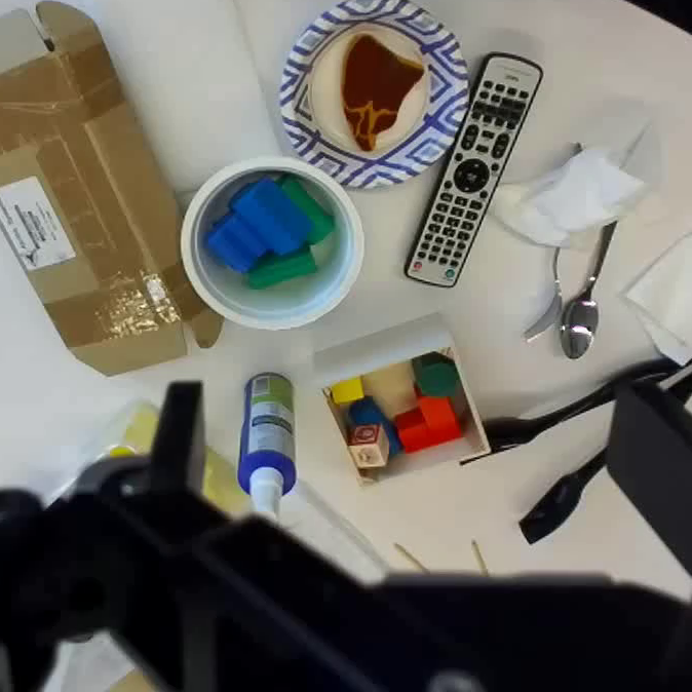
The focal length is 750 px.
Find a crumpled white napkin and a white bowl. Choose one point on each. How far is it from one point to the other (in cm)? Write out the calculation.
Crumpled white napkin: pixel (585, 194), depth ≈ 63.5 cm
White bowl: pixel (345, 271), depth ≈ 65.7 cm
Difference across the image ≈ 20.9 cm
Depth difference = 65.7 − 63.5 = 2.2 cm
Straight-line distance = √(difference across the image² + depth difference²) = √(20.9² + 2.2²) = 21.0 cm
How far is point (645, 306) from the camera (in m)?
0.710
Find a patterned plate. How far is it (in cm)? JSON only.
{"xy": [302, 107], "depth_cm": 62.7}
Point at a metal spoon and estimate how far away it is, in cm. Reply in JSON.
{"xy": [579, 330], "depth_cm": 71.5}
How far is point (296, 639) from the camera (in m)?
0.079
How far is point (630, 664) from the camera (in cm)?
8.2
